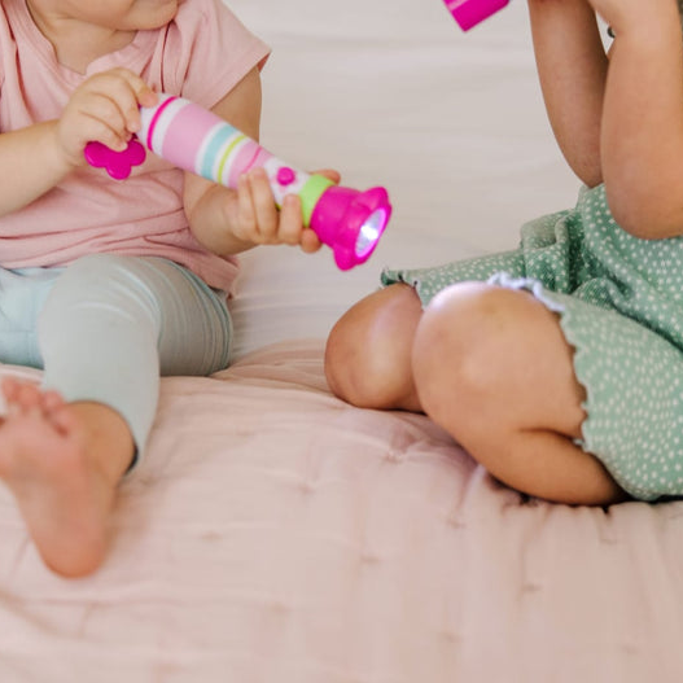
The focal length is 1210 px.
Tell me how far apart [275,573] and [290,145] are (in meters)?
0.86

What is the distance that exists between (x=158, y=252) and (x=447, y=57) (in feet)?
2.47

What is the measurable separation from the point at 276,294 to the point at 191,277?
0.16 meters

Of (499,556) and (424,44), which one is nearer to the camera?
(499,556)

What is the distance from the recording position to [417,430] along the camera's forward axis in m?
1.02

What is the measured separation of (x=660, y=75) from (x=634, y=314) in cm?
21

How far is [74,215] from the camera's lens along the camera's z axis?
3.91ft

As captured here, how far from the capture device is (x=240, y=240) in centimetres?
113

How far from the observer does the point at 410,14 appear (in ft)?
6.20

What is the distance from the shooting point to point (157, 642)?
0.75 meters

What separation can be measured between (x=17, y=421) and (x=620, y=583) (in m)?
0.41

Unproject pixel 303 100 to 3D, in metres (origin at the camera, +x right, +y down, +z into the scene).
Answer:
(-0.05, -0.33, 1.67)

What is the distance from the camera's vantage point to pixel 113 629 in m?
0.76

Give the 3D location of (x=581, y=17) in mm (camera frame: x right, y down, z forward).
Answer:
(211, -286, 1059)

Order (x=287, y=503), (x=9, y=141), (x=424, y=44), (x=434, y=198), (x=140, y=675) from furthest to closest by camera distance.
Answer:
(x=424, y=44), (x=434, y=198), (x=9, y=141), (x=287, y=503), (x=140, y=675)

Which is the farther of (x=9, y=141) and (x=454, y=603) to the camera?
(x=9, y=141)

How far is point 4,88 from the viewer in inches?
45.8

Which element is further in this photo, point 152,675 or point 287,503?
point 287,503

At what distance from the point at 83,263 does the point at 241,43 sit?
0.91ft

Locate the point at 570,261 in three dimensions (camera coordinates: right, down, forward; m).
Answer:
(0.21, -0.07, 1.09)

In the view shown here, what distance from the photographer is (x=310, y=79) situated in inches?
67.3

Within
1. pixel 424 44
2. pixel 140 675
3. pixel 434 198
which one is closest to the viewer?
pixel 140 675

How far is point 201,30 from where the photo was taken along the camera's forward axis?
1181 mm
